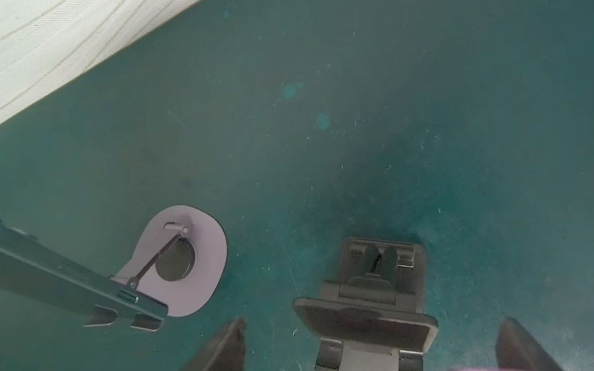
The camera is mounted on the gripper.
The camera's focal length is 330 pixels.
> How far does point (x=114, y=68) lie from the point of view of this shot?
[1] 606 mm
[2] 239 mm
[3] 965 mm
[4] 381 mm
4
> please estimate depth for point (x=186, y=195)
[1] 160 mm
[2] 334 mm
2
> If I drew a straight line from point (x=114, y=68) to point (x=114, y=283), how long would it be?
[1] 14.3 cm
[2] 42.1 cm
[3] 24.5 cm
3
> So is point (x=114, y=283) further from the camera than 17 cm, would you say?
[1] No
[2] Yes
2
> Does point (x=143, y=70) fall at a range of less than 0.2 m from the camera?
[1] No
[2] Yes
1
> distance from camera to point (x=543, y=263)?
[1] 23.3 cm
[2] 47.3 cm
1
